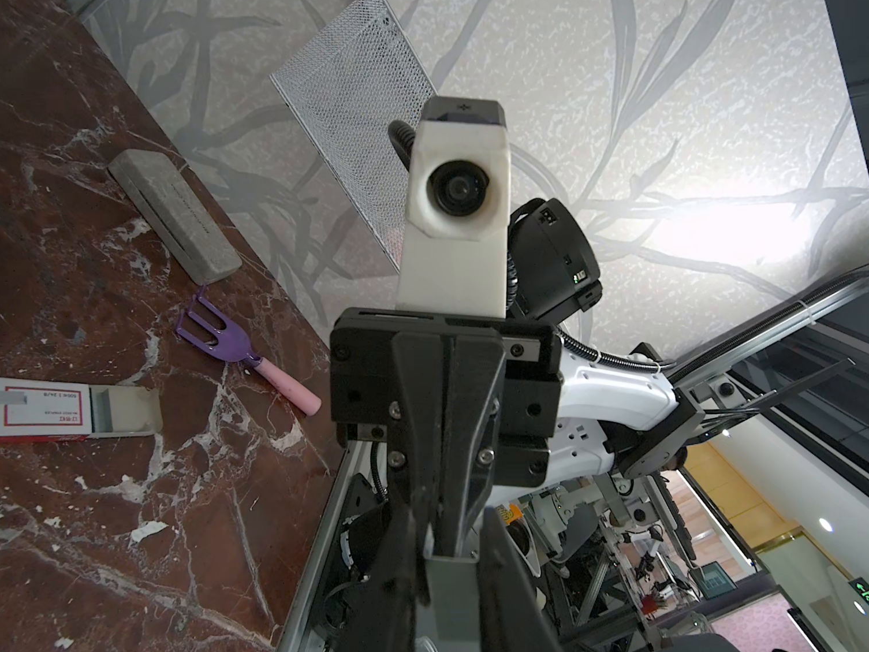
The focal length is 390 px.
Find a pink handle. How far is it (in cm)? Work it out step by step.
Pixel: (283, 382)
Edges: (260, 362), (317, 410)
Apparent span = √((317 - 260)² + (410 - 362)²) = 75 px
Physical span ≈ 9.9 cm
Depth = focal length · physical span / apparent span = 390 · 9.9 / 75 = 51.5 cm
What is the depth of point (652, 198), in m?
0.69
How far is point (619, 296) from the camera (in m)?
0.74
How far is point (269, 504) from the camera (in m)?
0.42
